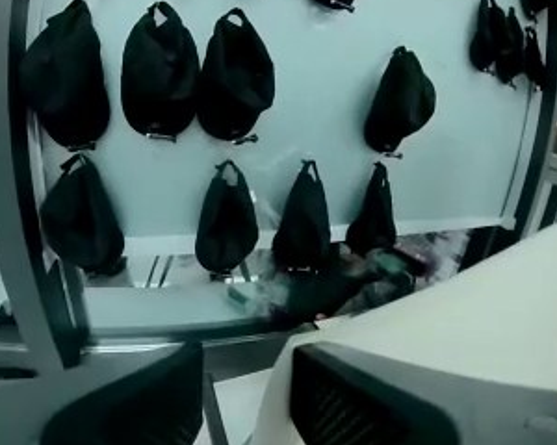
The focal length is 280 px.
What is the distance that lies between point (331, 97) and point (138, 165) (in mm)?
466

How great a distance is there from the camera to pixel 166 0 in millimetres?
422

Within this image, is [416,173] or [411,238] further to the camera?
[411,238]

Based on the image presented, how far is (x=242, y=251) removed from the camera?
62.5 cm

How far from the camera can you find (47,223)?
0.43 meters

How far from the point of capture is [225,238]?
602 mm

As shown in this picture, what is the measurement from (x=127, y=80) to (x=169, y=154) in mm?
179

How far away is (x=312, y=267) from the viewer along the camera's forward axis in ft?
2.41

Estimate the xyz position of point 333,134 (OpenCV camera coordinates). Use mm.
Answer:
(136, -214, 662)

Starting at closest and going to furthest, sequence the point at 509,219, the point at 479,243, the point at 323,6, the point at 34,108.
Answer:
the point at 34,108, the point at 323,6, the point at 509,219, the point at 479,243

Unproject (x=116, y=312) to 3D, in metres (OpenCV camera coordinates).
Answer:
(-0.500, 0.291, 0.774)

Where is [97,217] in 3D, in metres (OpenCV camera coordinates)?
(-0.343, -0.005, 0.468)

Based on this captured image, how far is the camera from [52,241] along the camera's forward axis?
44.9 cm

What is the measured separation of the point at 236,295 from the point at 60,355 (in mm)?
541

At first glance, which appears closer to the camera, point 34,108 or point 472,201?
point 34,108

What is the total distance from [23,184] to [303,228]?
1.928 feet

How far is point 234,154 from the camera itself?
0.60 metres

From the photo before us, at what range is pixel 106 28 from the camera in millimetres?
403

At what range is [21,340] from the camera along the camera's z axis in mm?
645

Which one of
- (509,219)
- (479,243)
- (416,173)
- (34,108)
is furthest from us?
(479,243)

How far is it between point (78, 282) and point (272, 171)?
610 millimetres

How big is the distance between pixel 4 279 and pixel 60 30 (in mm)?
485
